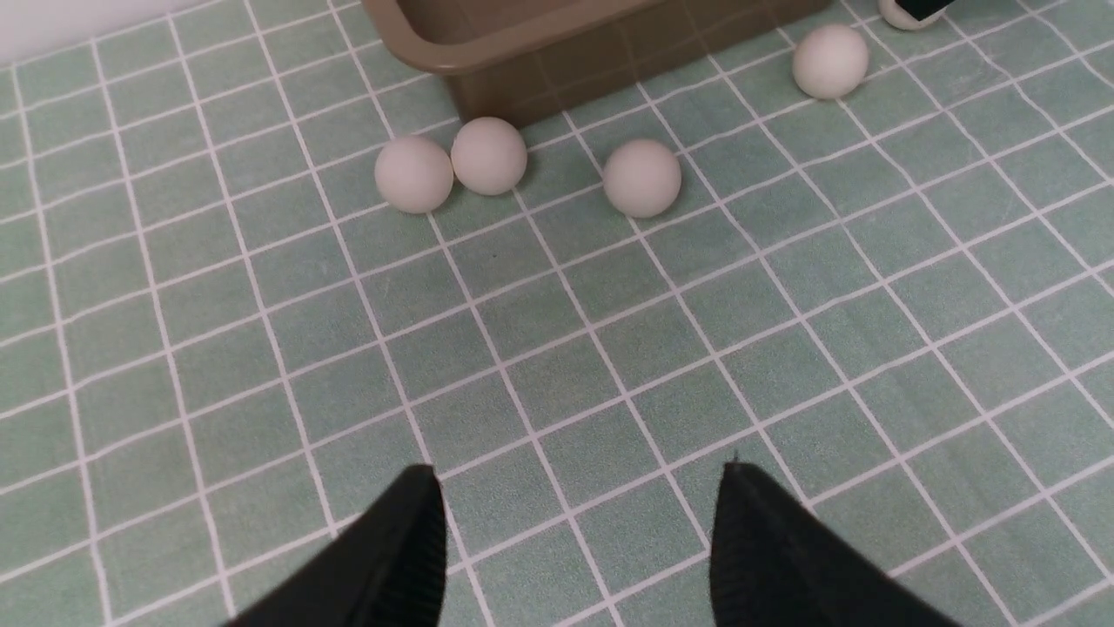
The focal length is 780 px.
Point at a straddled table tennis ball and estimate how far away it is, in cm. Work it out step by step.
Position in the image: (833, 55)
Edges: (793, 61), (868, 61)
Span in the image = 868 - 793 = 75 px
Actual span ≈ 3.9 cm
Distance from the camera = focal length × actual span / span in the image = 780 × 3.9 / 75 = 40.6 cm
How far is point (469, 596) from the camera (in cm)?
32.8
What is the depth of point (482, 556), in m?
0.335
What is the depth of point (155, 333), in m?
0.392
